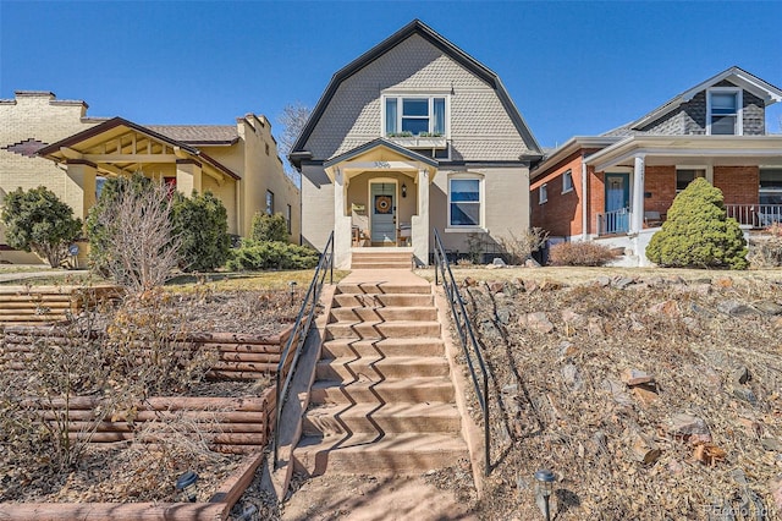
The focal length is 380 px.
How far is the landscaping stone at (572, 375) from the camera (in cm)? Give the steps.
Edges: (568, 363), (577, 390)
Real size ≈ 31.3 cm
Size in pixels = √((577 − 568)² + (390 − 363)²) = 28 px
Depth = focal length × real size / size in pixels = 380 × 31.3 / 28 = 424.8 cm
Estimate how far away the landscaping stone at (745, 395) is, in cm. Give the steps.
Edges: (733, 389), (757, 400)
Real size ≈ 25.7 cm
Size in pixels = √((757 − 733)² + (400 − 389)²) = 26 px
Depth = focal length × real size / size in pixels = 380 × 25.7 / 26 = 375.6 cm
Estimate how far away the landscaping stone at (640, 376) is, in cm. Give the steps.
Edges: (621, 379), (655, 379)
Real size ≈ 35.0 cm
Size in pixels = 655 − 621 = 34 px
Depth = focal length × real size / size in pixels = 380 × 35.0 / 34 = 391.2 cm
